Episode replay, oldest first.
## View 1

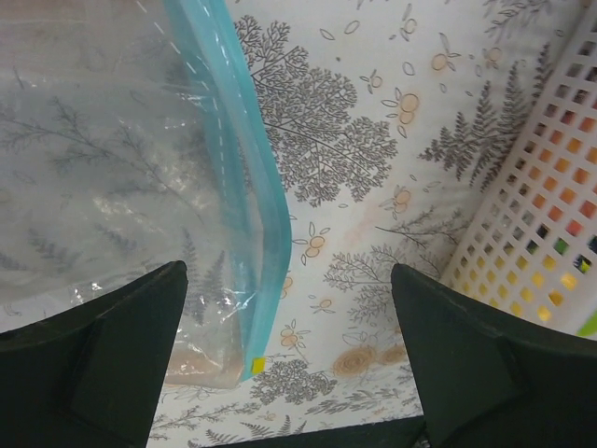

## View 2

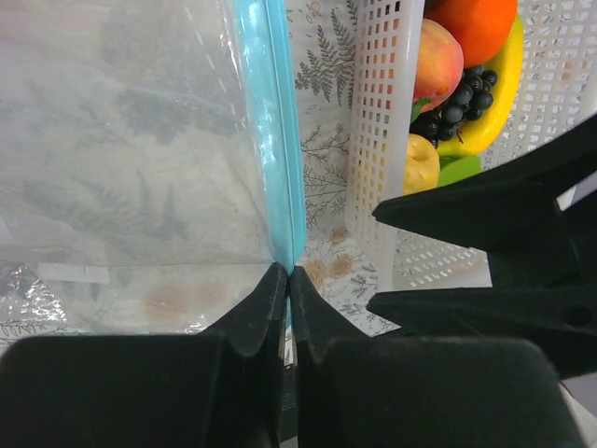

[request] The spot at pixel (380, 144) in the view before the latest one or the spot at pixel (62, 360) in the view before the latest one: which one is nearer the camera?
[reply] spot at pixel (62, 360) in the view before the latest one
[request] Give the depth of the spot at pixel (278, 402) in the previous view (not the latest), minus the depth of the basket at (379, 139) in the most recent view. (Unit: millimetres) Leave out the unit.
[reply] 44
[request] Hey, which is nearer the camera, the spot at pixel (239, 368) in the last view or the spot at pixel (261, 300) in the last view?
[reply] spot at pixel (239, 368) in the last view
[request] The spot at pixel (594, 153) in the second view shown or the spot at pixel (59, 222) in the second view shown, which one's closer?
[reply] spot at pixel (594, 153) in the second view shown
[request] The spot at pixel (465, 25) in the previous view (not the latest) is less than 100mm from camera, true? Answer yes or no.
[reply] No.
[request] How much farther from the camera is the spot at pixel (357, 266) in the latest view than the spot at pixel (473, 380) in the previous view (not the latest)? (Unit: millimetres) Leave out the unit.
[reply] 338
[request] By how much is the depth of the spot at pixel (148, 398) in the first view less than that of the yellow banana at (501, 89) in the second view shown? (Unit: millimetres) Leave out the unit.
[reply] 263
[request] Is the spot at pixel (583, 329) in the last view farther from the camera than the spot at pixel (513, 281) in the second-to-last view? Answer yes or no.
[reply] No.
